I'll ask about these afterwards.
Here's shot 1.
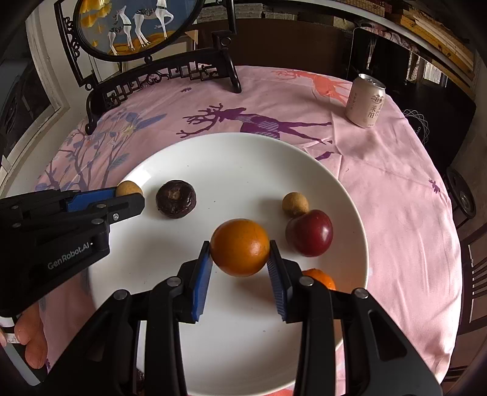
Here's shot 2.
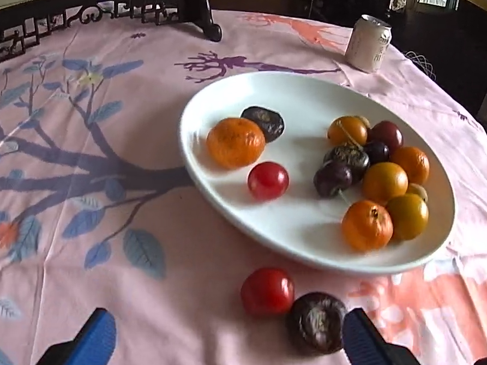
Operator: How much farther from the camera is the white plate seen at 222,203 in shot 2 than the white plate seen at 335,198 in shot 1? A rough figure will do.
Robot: 5 centimeters.
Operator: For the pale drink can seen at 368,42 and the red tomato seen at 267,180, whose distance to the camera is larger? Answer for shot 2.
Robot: The pale drink can.
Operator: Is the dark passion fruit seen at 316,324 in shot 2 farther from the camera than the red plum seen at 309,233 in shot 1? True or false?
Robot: True.
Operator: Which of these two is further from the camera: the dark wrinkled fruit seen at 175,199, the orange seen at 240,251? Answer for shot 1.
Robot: The dark wrinkled fruit.
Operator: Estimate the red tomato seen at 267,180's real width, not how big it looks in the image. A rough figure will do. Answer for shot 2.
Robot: Roughly 3 centimeters.
